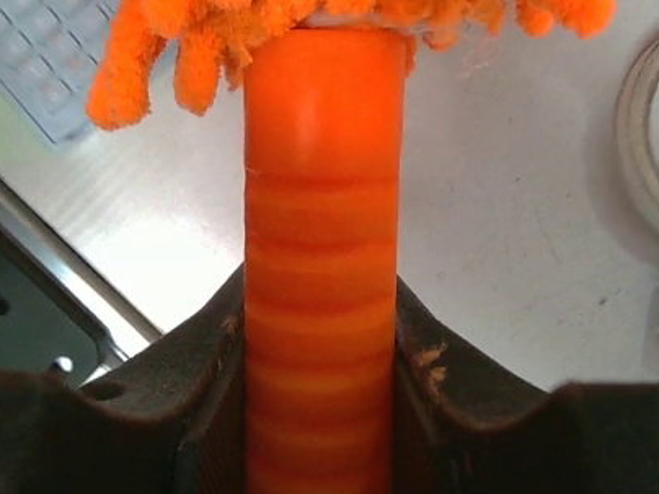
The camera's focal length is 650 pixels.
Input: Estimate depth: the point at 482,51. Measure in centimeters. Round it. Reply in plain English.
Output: In this image, the depth of the point at 482,51 is roughly 23 centimeters.
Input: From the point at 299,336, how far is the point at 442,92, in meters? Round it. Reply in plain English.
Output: distance from the point at 299,336 to the point at 442,92 is roughly 0.16 meters
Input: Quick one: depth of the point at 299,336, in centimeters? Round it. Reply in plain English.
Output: In camera coordinates, the point at 299,336 has a depth of 9 centimeters.
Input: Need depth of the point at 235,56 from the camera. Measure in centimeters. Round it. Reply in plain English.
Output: Looking through the camera, the point at 235,56 is about 9 centimeters away.
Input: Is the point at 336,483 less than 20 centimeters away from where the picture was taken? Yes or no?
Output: Yes.
